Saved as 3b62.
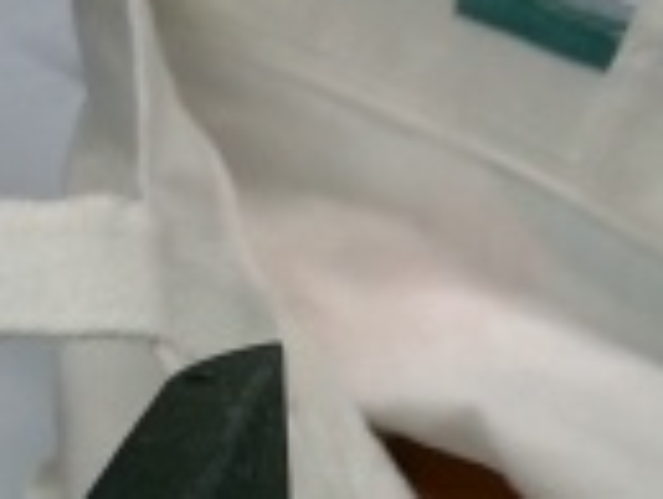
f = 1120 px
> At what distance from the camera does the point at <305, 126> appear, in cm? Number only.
22.7
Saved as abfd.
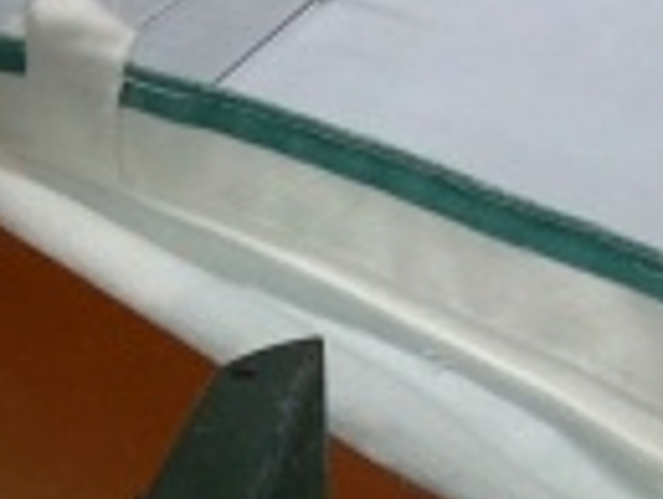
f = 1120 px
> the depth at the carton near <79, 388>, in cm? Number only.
20.3
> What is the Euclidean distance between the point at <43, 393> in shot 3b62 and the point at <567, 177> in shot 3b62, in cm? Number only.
16.9
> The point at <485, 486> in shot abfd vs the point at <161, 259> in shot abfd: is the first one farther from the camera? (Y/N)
N
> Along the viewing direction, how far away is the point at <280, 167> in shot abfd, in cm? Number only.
22.9
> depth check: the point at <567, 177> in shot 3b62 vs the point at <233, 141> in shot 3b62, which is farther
point at <233, 141> in shot 3b62
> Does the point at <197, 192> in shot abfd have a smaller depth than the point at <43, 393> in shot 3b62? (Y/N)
Y
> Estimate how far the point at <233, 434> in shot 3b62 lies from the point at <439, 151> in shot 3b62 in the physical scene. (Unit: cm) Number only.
12.8
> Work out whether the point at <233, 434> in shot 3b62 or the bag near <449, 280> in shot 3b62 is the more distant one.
bag near <449, 280> in shot 3b62
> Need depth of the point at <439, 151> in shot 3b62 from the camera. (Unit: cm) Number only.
20.7
